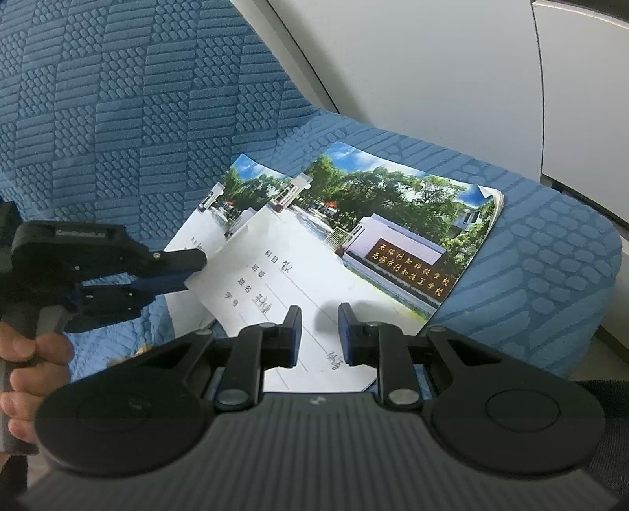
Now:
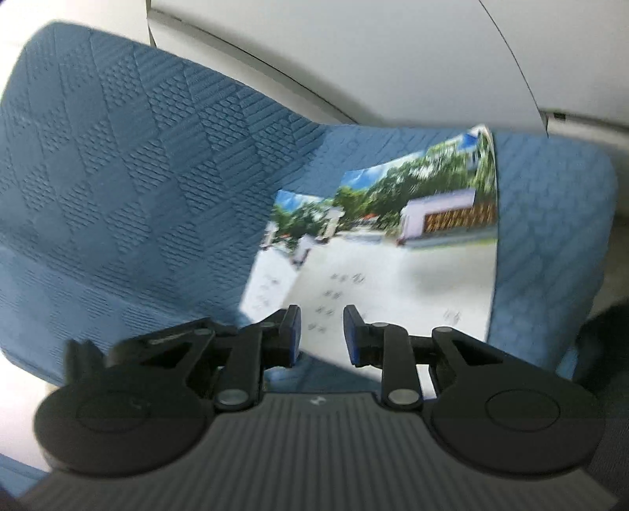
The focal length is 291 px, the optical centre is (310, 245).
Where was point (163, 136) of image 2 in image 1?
[151, 48]
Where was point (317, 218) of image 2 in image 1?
[270, 194]
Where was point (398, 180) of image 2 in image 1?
[380, 184]
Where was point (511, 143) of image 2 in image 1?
[523, 188]
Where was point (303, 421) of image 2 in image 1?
on the gripper
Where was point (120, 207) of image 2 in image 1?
[75, 106]
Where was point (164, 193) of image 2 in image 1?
[124, 108]
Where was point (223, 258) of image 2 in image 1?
[155, 203]
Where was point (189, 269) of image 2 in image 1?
[115, 202]
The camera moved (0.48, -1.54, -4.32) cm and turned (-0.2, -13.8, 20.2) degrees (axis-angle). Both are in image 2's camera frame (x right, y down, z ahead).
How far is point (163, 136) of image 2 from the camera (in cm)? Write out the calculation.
Match in image 1: (151, 48)
Lens distortion: too large to triangulate
Depth by eye ≈ 30.2 cm
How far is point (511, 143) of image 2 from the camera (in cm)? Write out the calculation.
Match in image 1: (523, 188)
Lens distortion: too large to triangulate
Depth by eye ≈ 14.9 cm
